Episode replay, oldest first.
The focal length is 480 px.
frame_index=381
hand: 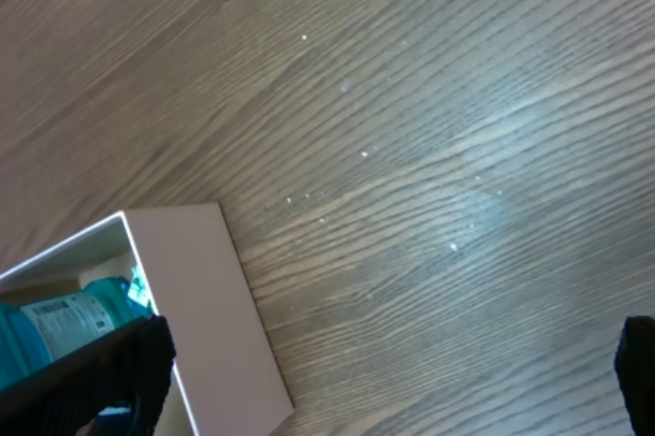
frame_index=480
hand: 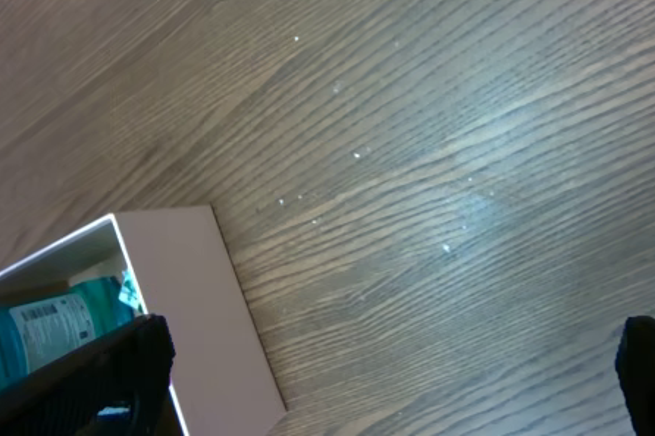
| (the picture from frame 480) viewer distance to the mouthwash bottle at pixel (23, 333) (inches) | 13.7 |
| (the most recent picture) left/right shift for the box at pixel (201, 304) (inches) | left 5.5 |
